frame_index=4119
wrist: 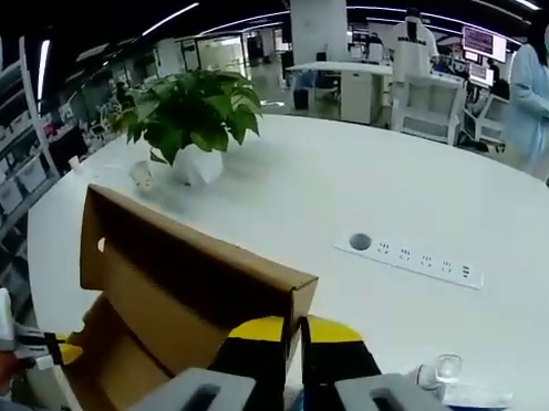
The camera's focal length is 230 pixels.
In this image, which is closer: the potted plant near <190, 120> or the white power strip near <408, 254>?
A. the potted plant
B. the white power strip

B.

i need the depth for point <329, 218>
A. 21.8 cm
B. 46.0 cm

B.

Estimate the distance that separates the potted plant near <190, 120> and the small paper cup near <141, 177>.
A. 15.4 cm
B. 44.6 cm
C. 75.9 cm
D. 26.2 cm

D.

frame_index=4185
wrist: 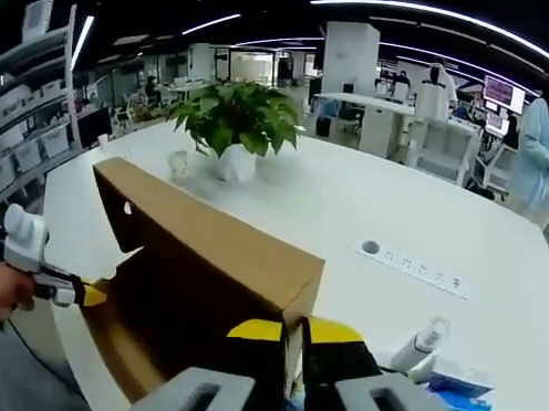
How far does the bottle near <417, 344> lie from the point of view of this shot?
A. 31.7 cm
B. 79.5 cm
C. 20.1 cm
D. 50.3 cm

C.

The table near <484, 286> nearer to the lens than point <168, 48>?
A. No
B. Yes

B.

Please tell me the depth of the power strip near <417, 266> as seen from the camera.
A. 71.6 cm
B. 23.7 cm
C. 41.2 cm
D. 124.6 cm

C.

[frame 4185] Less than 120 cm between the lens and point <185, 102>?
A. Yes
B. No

A.

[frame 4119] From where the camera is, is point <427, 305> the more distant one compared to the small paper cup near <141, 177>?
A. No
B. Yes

A.

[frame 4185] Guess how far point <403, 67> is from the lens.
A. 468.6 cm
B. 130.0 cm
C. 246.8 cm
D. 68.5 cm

A.

